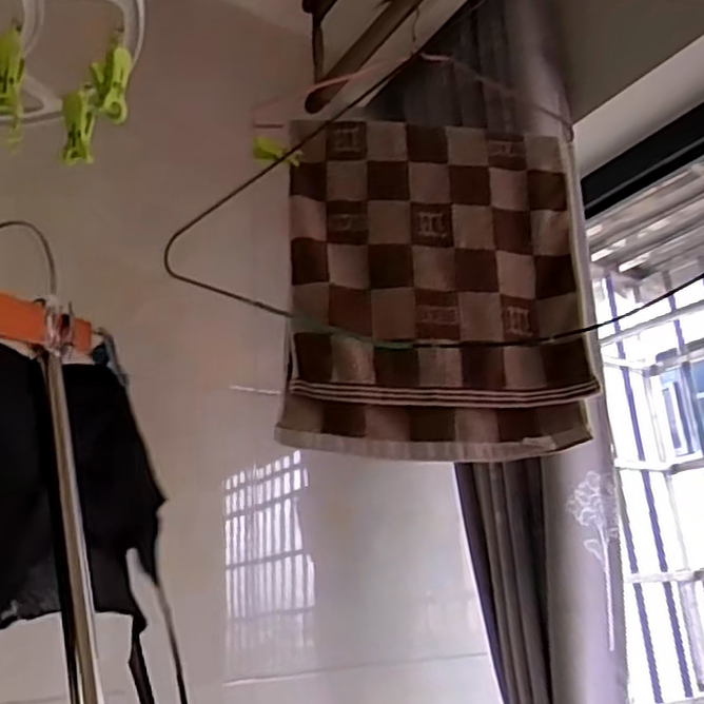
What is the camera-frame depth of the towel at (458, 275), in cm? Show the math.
Edge pixels: (436, 127), (436, 462)
True size parallel to the image plane ~ 37.0 cm
Apparent size = 462 - 127 = 335 px
Focal length ~ 730 px
Distance = focal length * true size / apparent size = 730 * 37.0 / 335 = 80.6 cm
